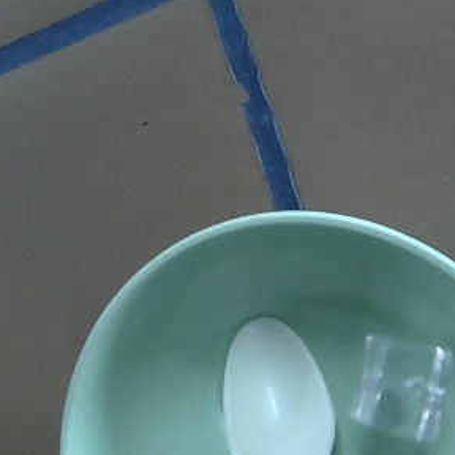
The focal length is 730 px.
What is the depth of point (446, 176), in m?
0.23
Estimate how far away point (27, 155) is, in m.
0.27
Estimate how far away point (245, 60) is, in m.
0.25
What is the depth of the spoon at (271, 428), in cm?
23.4
